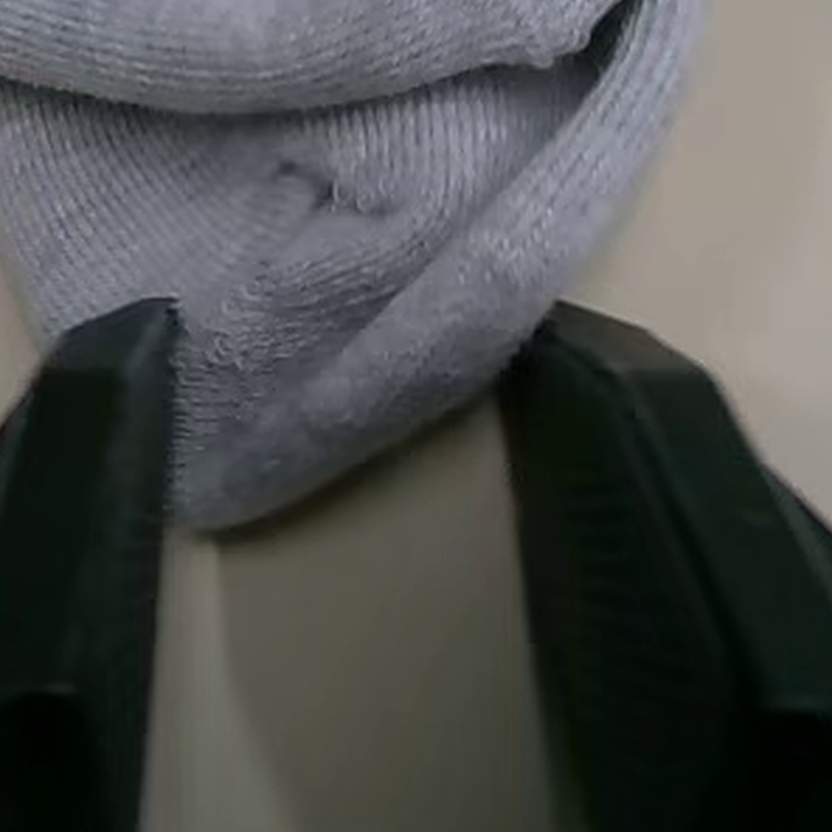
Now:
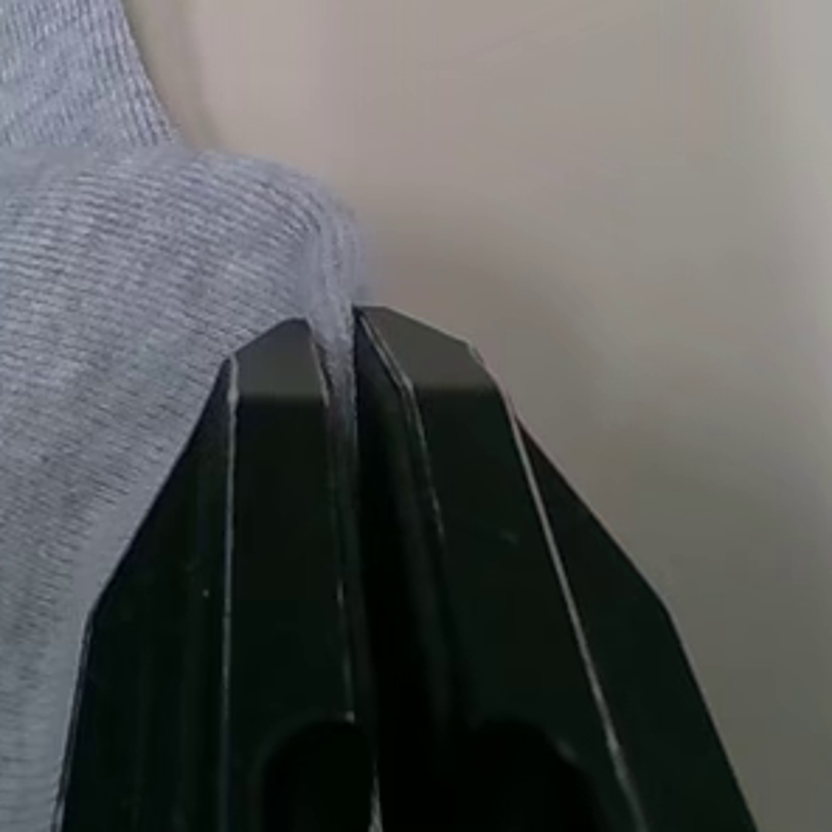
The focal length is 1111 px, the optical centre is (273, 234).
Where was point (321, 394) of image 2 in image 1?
on the gripper
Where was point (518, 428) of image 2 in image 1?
on the gripper
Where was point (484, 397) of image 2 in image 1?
on the gripper
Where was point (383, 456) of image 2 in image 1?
on the gripper
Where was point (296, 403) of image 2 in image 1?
on the gripper
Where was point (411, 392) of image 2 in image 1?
on the gripper
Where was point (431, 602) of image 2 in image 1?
on the gripper
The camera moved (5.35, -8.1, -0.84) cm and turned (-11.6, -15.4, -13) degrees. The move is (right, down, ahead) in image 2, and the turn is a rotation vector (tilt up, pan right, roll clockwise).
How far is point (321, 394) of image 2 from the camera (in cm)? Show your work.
In image 1: it moves with the camera, so can't triangulate
Depth by eye ≈ 7.6 cm
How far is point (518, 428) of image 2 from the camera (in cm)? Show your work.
In image 1: it moves with the camera, so can't triangulate
Depth by eye ≈ 7.3 cm
